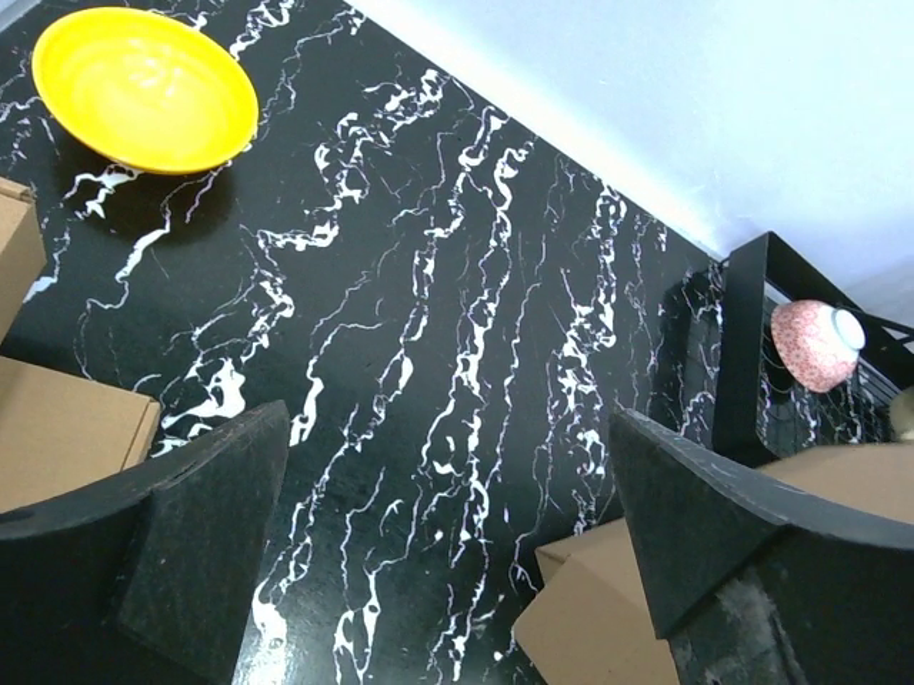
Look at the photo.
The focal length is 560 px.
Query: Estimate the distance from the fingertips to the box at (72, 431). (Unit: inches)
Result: 8 in
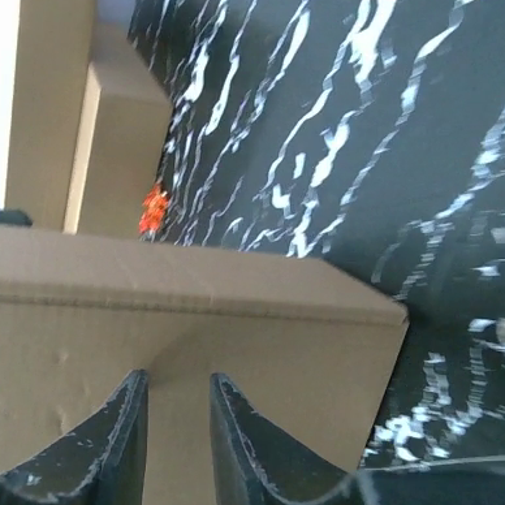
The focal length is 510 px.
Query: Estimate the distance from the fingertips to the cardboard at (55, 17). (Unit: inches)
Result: 15 in
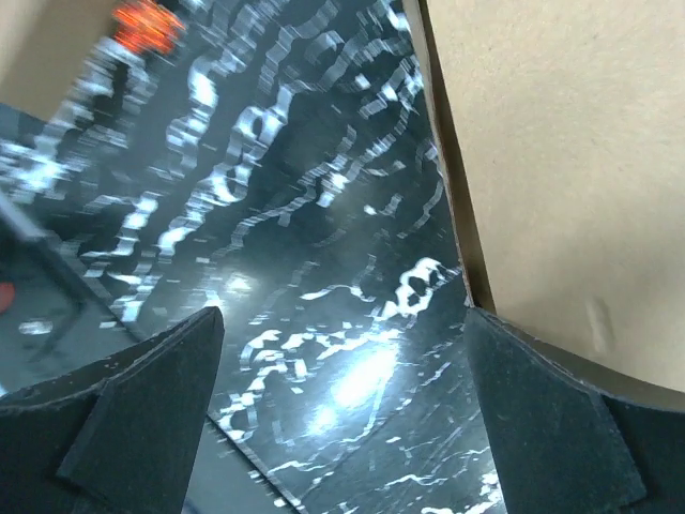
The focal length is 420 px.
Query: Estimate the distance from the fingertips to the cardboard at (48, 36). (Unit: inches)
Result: 12 in
